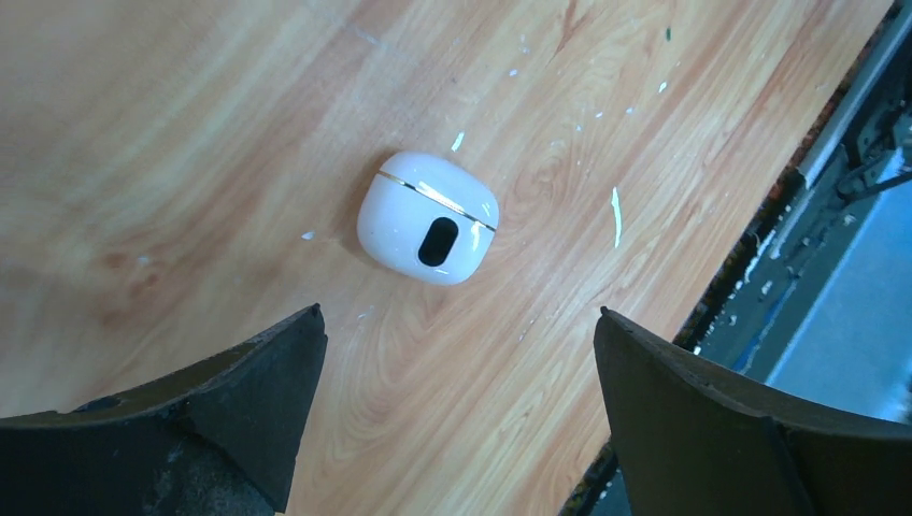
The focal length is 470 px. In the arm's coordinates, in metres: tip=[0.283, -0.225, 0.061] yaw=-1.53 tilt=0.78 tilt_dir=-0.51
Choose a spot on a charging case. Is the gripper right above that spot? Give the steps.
Charging case: pixel (428, 215)
Going straight down, the gripper lands at: (402, 276)
Offset right in the image ≈ 0.000 m
Offset up in the image ≈ 0.029 m
Image right, in the arm's axes = (cos(yaw), sin(yaw)) = (cos(-1.53), sin(-1.53)) = (0.041, -0.999)
Image up, in the arm's axes = (-sin(yaw), cos(yaw)) = (0.999, 0.041)
Move = offset right × image right + offset up × image up = 0.000 × (0.041, -0.999) + 0.029 × (0.999, 0.041) = (0.029, 0.001) m
New position = tip + move = (0.283, -0.225) + (0.029, 0.001) = (0.312, -0.224) m
Distance to move = √(0.029² + 0.001²) = 0.029 m
Lined up (within 0.02 m)? 0.029 ≥ 0.02, so no
